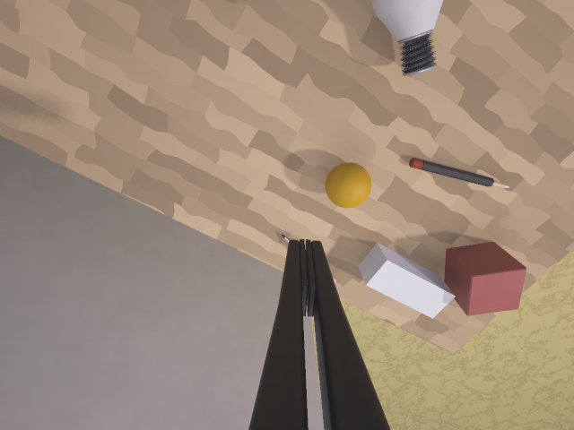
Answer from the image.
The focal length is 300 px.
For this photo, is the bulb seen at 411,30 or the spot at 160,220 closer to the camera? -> The bulb seen at 411,30.
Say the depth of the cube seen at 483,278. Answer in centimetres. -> Approximately 29.2 cm.
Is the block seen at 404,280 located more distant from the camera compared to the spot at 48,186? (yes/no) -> No.
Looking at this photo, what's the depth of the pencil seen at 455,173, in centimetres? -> Approximately 29.1 cm.
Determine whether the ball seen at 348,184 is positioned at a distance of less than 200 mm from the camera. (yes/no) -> No.
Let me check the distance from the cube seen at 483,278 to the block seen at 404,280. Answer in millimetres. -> Approximately 72 mm.
